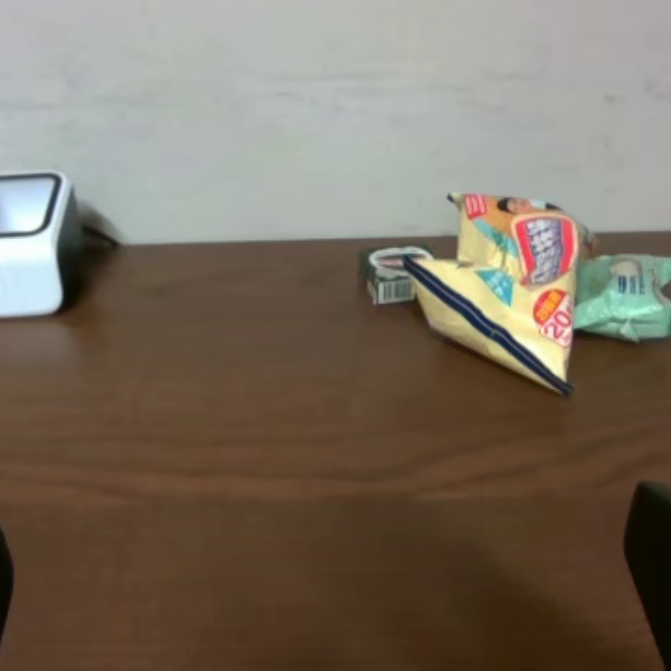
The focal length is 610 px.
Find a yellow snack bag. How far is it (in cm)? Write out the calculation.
Location: (498, 295)
Edges: (414, 285), (572, 298)
Size in pixels = sqrt((572 - 414)**2 + (298 - 285)**2) = 159 px
Physical size ~ 10.2 cm
Distance = focal length * physical size / size in pixels = 610 * 10.2 / 159 = 39.1 cm
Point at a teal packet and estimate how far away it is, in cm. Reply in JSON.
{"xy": [627, 310], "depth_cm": 42.1}
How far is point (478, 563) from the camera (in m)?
0.28
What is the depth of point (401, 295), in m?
0.49
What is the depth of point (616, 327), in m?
0.42
